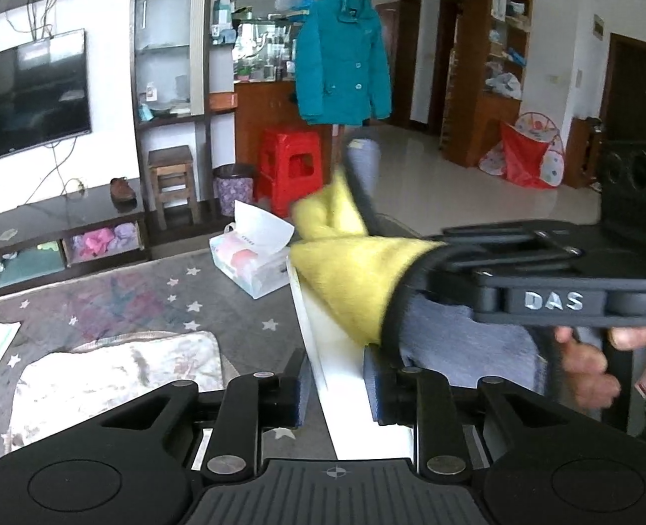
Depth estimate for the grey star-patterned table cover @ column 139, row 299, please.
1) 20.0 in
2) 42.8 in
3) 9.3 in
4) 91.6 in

1)

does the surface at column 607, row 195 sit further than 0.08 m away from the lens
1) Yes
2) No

1)

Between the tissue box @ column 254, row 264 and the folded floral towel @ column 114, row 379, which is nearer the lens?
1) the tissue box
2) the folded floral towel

2)

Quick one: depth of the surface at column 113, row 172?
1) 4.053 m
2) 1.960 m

2)

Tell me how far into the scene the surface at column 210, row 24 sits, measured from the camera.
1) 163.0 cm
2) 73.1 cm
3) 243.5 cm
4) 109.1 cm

1)

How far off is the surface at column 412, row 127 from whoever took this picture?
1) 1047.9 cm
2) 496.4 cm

2)

